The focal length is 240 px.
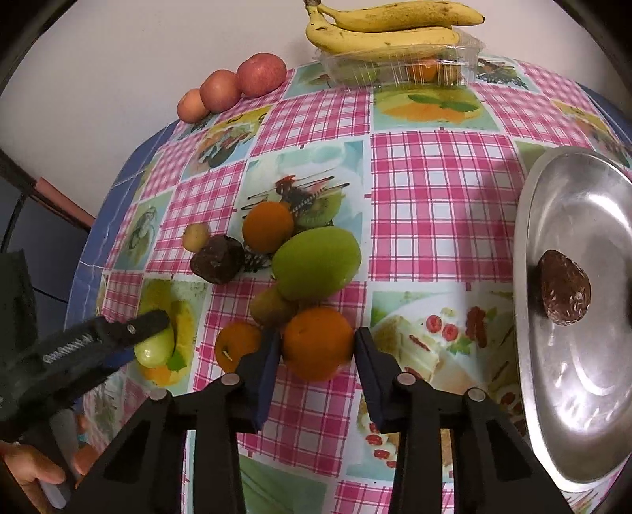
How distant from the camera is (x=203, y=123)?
0.34 m

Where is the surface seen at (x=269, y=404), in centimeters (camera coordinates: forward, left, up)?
(7.9, 1.7, -4.9)

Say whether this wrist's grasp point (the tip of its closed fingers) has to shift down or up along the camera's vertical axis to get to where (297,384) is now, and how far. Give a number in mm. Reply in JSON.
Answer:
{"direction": "down", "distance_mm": 31}

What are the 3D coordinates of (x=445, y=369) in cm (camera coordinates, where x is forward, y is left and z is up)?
(10.9, -7.0, -5.3)

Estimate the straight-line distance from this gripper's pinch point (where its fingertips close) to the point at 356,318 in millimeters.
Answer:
26

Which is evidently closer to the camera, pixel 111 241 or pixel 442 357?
pixel 442 357

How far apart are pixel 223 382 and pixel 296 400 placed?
7.2 cm

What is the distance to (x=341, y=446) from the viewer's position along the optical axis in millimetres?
111

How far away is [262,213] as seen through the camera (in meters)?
0.15

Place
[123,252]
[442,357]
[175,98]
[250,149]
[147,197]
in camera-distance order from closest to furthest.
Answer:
[442,357] → [250,149] → [123,252] → [147,197] → [175,98]

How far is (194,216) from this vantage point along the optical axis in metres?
0.23

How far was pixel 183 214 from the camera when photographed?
240mm

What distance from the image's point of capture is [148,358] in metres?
0.15

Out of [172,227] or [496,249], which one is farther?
[172,227]

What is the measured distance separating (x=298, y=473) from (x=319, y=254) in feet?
0.44

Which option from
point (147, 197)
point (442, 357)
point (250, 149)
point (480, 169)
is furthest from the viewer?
point (147, 197)

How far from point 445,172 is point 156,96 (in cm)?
60.8

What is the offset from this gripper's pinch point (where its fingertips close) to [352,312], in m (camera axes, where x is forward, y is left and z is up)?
(0.010, -0.021, 0.012)

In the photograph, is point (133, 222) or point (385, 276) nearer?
point (385, 276)

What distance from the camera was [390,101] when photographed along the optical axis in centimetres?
18.7

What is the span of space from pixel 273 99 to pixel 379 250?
11.07 inches

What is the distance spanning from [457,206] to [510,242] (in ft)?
0.14

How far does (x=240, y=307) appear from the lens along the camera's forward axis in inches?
6.63

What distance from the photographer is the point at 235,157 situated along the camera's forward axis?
0.772ft

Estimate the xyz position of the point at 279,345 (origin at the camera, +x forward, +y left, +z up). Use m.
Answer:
(0.114, 0.017, -0.036)

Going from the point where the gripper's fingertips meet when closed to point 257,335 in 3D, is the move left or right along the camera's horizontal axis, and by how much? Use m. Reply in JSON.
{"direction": "left", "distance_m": 0.034}

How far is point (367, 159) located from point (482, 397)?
0.563 feet
